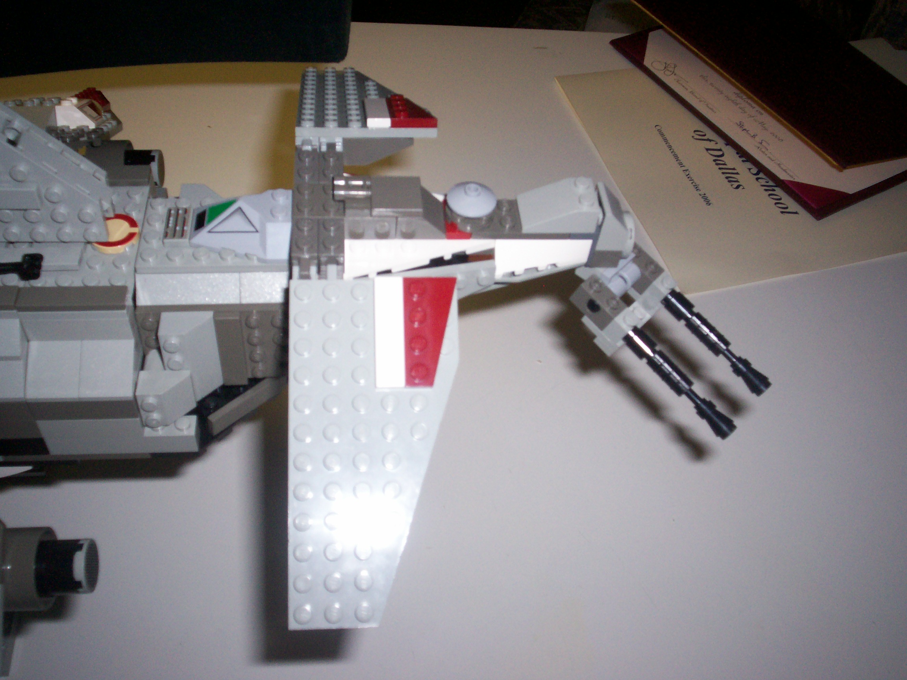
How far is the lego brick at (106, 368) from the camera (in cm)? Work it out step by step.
Edge pixels: (106, 339), (106, 398)
True size ≈ 1.8 cm
Size in the image = 398 - 339 = 59 px
Focal length ≈ 940 px
Depth = focal length · true size / size in the image = 940 · 1.8 / 59 = 28.7 cm
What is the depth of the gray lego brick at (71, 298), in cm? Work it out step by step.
Edge pixels: (16, 299), (127, 297)
True size ≈ 3.3 cm
Size in the image = √((127 - 16)² + (299 - 297)²) = 111 px
Depth = focal length · true size / size in the image = 940 · 3.3 / 111 = 27.9 cm
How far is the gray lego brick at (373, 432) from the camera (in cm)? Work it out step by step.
Edge pixels: (373, 279), (366, 626)
True size ≈ 9.6 cm
Size in the image = √((373 - 366)² + (626 - 279)²) = 347 px
Depth = focal length · true size / size in the image = 940 · 9.6 / 347 = 26.0 cm
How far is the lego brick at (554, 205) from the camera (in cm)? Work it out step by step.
Edge pixels: (518, 207), (600, 207)
True size ≈ 2.7 cm
Size in the image = 600 - 518 = 82 px
Depth = focal length · true size / size in the image = 940 · 2.7 / 82 = 31.0 cm
